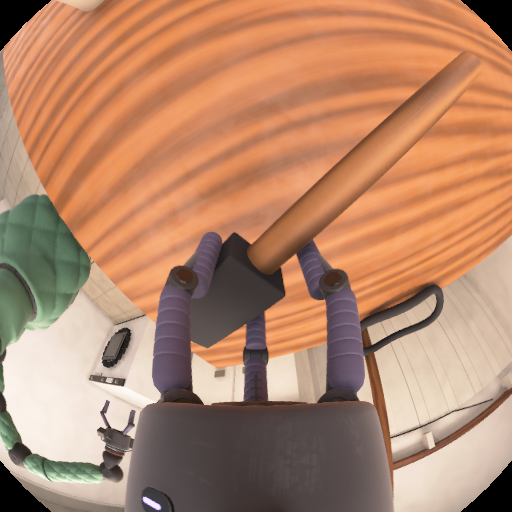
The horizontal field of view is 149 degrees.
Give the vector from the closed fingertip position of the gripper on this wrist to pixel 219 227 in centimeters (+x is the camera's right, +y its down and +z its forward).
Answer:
(-5.2, -5.1, 14.3)

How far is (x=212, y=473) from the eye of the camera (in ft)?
0.060

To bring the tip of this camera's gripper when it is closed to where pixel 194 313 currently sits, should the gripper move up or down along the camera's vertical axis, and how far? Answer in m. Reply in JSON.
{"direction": "down", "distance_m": 0.028}

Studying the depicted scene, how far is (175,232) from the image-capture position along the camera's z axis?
27.6 cm

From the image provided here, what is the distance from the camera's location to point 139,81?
0.148 m

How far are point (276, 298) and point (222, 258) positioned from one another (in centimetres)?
4.0

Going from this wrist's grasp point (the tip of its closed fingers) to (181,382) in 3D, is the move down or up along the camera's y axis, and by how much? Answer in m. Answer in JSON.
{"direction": "down", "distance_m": 0.028}

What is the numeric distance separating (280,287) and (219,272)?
0.038 m

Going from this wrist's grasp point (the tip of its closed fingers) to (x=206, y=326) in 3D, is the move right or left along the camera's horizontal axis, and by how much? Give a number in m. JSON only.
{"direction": "left", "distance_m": 0.037}

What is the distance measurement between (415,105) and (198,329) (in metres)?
0.202

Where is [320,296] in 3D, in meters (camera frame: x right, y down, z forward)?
(0.031, 0.020, 0.091)

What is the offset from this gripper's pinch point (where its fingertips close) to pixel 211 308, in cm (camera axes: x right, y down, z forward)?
(-3.0, 2.3, -0.8)

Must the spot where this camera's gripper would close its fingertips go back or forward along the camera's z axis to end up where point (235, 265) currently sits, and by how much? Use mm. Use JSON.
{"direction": "back", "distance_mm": 27}

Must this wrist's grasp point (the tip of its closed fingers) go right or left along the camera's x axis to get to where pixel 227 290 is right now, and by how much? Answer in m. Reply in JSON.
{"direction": "left", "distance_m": 0.017}

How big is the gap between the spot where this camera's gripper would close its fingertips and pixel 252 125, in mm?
176

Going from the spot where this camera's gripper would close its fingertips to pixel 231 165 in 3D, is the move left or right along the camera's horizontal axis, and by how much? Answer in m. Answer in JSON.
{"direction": "left", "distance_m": 0.031}

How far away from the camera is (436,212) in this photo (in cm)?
24.7

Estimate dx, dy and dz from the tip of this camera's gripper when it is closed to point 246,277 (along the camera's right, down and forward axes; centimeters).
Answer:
(-0.6, 0.1, -2.2)

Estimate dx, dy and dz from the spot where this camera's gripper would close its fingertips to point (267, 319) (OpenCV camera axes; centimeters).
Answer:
(2.3, 11.9, 26.0)

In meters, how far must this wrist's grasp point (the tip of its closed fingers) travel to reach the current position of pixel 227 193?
0.152
